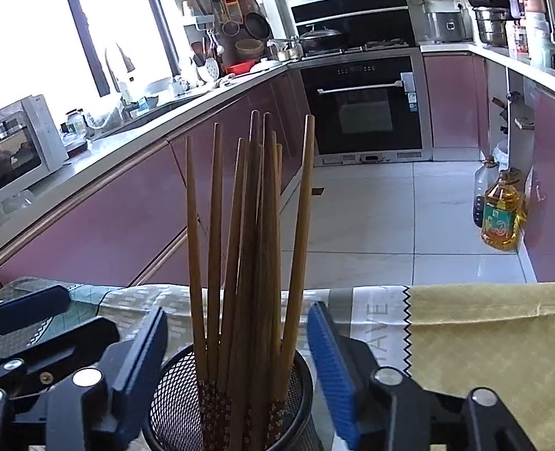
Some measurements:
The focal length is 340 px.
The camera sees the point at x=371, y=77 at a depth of 1.987 metres.
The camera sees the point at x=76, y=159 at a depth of 0.938 metres.
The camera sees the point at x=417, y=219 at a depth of 1.655 metres.
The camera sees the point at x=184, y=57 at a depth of 2.075 metres.
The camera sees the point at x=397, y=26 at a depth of 2.037 metres.
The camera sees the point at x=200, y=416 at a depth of 0.164 metres.
